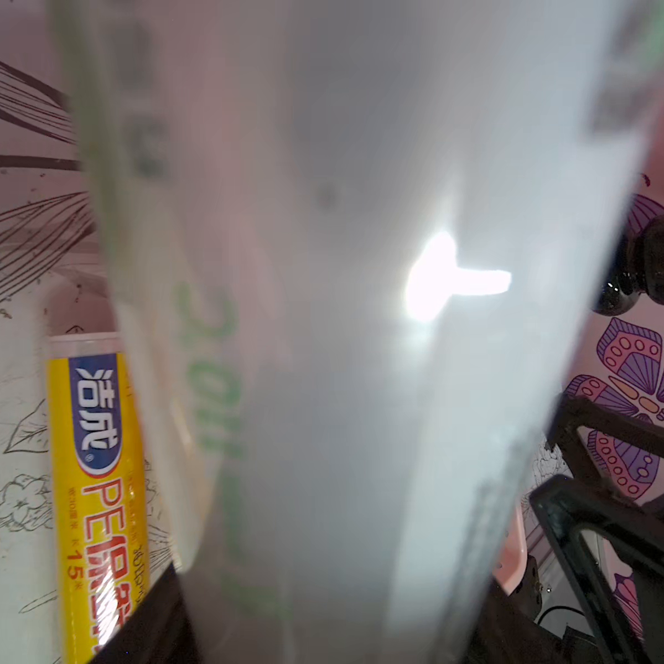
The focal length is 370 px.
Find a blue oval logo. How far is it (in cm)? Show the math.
Pixel: (93, 372)
Opposite edges: (92, 356), (100, 476)
Apparent size = √((100 - 92)² + (476 - 356)²) = 120 px
Actual size ≈ 5.2 cm
Depth = focal length × actual size / apparent size = 370 × 5.2 / 120 = 16.0 cm
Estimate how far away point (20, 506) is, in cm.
18.7
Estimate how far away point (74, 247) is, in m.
0.20
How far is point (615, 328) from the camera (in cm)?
51.8
